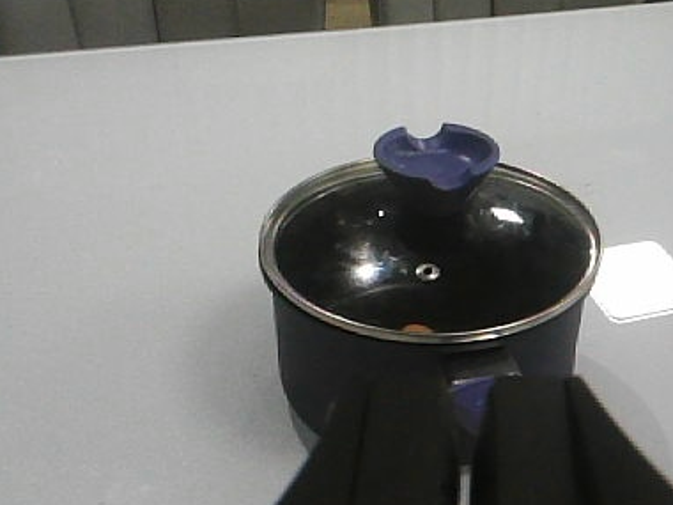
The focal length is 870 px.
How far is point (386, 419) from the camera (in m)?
0.105
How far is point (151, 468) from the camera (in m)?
0.424
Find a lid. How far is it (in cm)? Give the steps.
Location: (533, 243)
Opposite edges: (263, 267), (597, 230)
Apparent size = √((597 - 263)² + (267 - 230)²) = 336 px
True size ≈ 16.6 cm
Distance from the camera = focal length × true size / apparent size = 870 × 16.6 / 336 = 43.0 cm
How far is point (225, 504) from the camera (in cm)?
40.8
